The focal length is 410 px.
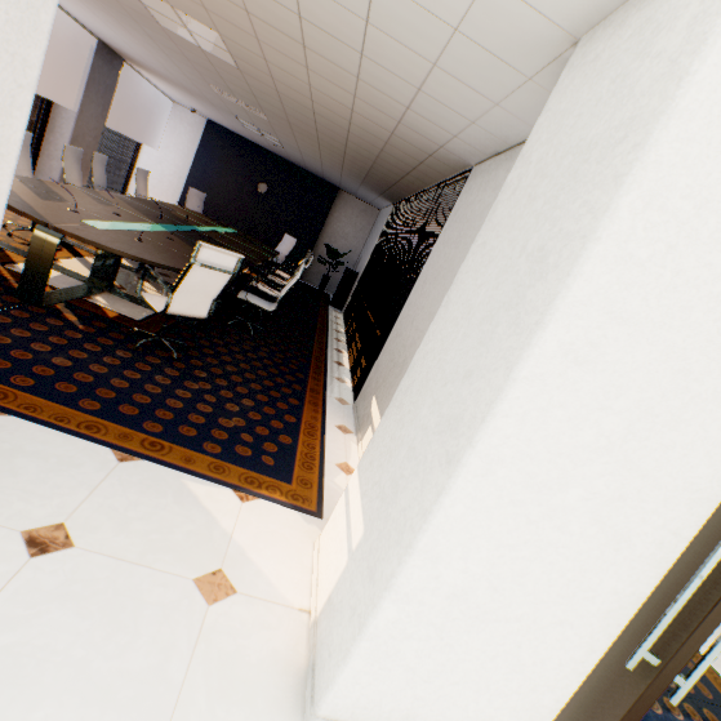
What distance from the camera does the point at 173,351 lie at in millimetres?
3992

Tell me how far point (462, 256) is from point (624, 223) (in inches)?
94.1

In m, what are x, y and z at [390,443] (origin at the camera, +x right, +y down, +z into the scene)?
(0.15, 0.41, 2.05)

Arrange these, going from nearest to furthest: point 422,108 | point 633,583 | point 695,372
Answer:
point 695,372 → point 633,583 → point 422,108

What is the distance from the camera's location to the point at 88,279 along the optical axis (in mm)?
4819

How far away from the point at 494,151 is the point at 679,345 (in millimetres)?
3014

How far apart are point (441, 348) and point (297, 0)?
2.69 meters

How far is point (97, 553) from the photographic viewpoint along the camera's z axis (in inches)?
75.4

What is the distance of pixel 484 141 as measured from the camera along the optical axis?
11.6 ft

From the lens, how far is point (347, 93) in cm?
409

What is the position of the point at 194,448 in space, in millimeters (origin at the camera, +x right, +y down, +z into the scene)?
(-1141, 605, 2911)

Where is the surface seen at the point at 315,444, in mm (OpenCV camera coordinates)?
(-393, 748, 3719)

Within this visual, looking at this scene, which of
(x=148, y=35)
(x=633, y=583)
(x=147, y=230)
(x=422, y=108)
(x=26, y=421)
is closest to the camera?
(x=633, y=583)

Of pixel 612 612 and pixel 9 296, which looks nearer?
pixel 612 612

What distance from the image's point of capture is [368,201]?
1215cm

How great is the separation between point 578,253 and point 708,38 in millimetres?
605

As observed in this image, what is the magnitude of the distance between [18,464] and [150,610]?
107cm

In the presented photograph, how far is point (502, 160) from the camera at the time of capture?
11.5 feet

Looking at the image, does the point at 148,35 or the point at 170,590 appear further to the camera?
the point at 148,35

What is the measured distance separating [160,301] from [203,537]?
2513 millimetres

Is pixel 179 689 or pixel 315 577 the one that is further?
pixel 315 577

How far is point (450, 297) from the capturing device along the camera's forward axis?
6.82ft

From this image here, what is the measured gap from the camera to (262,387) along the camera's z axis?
4.33 metres
